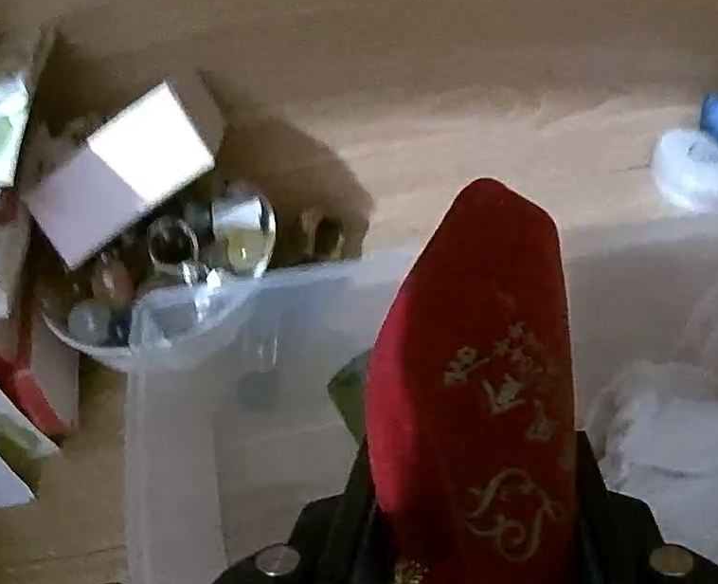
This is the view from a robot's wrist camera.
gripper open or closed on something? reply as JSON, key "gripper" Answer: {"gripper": "closed"}
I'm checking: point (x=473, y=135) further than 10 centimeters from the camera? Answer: Yes
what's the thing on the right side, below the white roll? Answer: It's a crumpled, whitish, translucent plastic bag or wrap.
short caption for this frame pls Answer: Red pouch held over clear plastic bin
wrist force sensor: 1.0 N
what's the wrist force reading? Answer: 1.0 N
